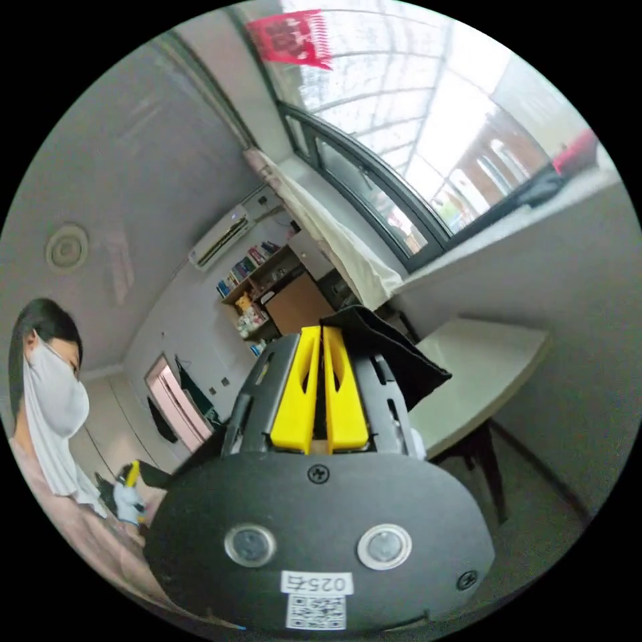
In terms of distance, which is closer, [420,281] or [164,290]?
[420,281]

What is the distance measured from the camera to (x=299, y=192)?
134.6 centimetres

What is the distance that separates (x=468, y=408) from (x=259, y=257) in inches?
90.91

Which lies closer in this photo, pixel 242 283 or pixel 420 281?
pixel 420 281

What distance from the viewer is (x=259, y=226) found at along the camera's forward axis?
219.3cm

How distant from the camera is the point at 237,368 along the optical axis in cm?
242.6

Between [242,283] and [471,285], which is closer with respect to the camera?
[471,285]

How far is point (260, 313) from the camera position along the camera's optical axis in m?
2.091

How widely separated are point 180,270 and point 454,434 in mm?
3510

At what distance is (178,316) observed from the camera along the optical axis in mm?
2489

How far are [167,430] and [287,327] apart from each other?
11.222ft

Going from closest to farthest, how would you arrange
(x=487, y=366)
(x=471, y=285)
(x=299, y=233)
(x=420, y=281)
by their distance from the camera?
(x=487, y=366) → (x=471, y=285) → (x=420, y=281) → (x=299, y=233)

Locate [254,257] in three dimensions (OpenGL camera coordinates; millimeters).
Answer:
(-813, 863, -2094)

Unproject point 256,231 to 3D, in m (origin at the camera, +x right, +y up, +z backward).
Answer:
(-0.861, 1.289, -2.203)

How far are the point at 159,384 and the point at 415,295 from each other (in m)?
4.338

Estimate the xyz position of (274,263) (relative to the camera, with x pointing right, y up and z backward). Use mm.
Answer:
(-546, 759, -2064)

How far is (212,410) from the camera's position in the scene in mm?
2506

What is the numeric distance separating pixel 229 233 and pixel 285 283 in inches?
42.77

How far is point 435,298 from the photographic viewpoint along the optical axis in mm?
864

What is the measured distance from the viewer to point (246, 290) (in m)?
2.226

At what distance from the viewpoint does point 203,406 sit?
2.465 meters

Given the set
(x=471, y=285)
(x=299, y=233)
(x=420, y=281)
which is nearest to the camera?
(x=471, y=285)

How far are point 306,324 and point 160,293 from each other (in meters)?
2.764
